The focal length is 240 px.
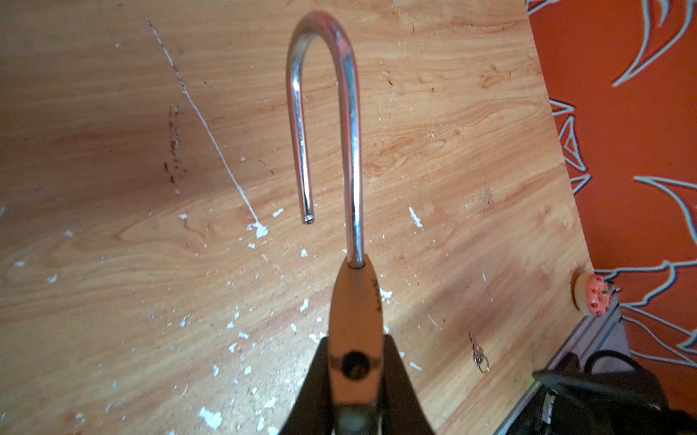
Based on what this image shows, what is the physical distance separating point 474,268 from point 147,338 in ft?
1.15

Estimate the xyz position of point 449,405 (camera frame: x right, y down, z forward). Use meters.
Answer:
(0.115, 0.223, 0.296)

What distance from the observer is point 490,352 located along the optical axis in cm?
33.4

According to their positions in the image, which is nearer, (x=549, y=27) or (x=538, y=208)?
(x=538, y=208)

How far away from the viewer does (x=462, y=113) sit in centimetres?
34.4

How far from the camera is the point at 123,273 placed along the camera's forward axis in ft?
0.57

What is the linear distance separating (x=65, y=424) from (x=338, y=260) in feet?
0.68

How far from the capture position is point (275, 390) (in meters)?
0.21

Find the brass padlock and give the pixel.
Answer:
[356,308]

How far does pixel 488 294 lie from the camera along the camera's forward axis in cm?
34.1

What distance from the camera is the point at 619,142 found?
0.45 metres

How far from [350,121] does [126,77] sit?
8.35 inches

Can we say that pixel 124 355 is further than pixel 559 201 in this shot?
No

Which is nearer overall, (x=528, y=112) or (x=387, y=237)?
(x=387, y=237)

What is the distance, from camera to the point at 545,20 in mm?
483

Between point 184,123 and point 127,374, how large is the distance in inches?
6.92

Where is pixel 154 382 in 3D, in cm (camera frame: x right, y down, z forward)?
(-14.6, 11.8, 17.7)

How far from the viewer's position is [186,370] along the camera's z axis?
18.6 cm

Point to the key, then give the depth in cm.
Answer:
(478, 353), 32.4 cm
